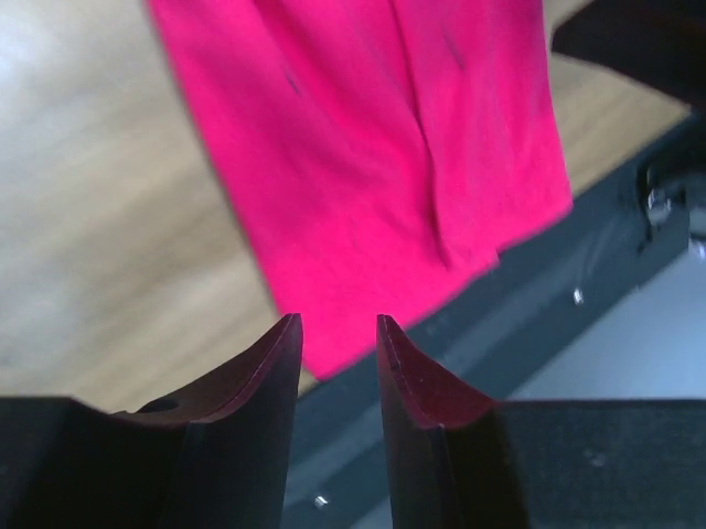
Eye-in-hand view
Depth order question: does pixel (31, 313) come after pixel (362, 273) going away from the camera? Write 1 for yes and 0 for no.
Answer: 0
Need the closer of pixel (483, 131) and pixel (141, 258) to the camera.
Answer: Pixel (141, 258)
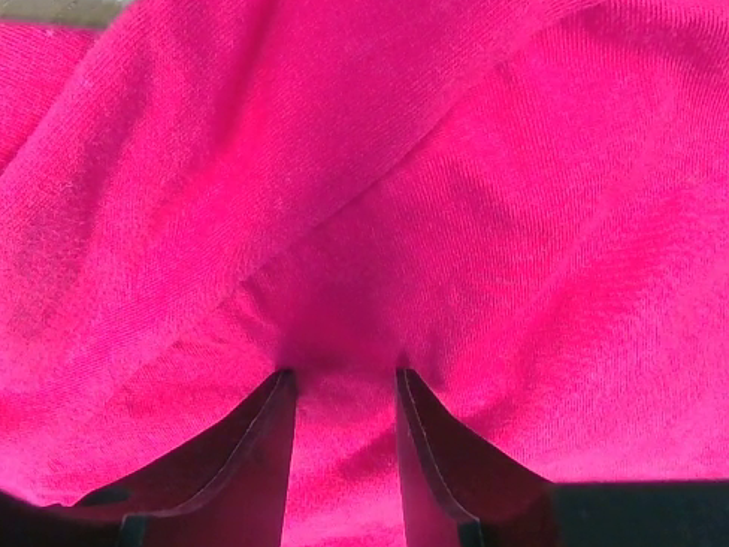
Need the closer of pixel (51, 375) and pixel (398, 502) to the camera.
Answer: Pixel (51, 375)
